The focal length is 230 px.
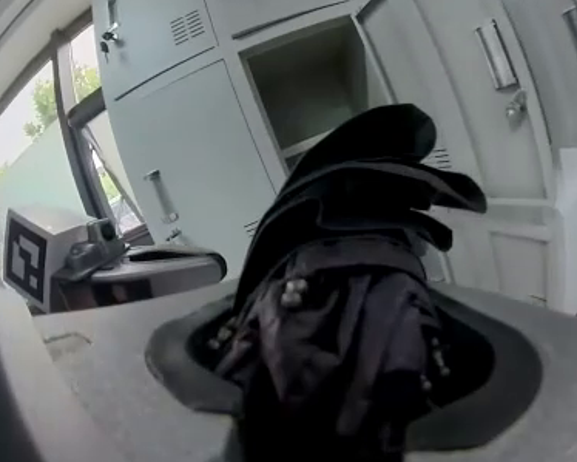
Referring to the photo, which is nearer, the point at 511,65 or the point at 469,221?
the point at 511,65

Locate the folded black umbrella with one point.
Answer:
(361, 221)

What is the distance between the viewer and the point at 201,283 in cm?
19.6

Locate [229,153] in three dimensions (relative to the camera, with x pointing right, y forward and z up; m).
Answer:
(-0.119, 0.437, 0.144)

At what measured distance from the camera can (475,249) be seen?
0.378 meters

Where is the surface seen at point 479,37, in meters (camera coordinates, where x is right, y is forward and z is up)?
(0.252, 0.174, 0.246)

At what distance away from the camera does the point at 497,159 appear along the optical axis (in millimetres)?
256

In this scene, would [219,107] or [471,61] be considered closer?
[471,61]

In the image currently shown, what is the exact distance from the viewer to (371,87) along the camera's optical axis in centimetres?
47.1

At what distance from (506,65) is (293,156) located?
41.4cm

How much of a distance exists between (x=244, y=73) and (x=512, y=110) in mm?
463

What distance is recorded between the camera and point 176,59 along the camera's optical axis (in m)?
0.380

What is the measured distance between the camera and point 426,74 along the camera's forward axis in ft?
0.913

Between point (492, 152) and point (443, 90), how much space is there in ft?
0.421

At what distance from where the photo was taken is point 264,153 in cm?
43.3

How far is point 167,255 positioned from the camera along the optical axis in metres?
0.214

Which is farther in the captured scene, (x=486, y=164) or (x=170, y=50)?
(x=170, y=50)

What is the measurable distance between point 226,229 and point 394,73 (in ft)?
1.515
